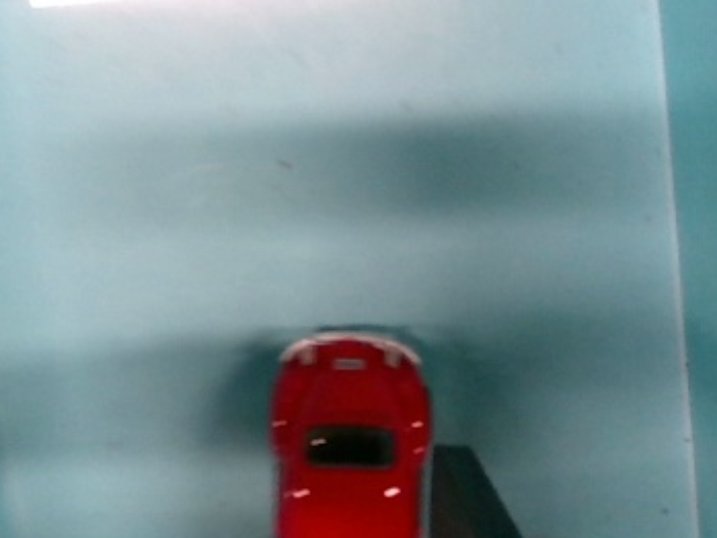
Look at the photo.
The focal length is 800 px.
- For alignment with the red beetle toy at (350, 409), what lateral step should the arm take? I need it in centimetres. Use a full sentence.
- The lateral move that lines the hand up with the red beetle toy at (350, 409) is 3.5 cm to the right.
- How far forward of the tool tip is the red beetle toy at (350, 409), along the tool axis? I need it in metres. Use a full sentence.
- Moving straight along its axis, the tool tip reaches the level of the red beetle toy at (350, 409) after 0.037 m.
